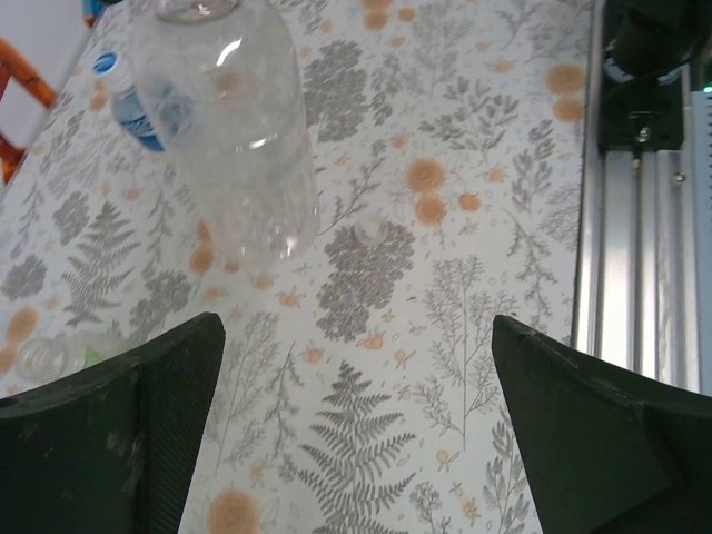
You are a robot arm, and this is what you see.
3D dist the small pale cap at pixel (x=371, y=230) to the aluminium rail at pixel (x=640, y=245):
24 cm
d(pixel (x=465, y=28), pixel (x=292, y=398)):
46 cm
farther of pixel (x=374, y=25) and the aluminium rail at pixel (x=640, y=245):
pixel (x=374, y=25)
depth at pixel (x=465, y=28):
51 cm
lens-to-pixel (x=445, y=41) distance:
51 cm
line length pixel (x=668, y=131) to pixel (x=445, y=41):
25 cm
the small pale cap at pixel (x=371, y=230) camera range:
44 cm
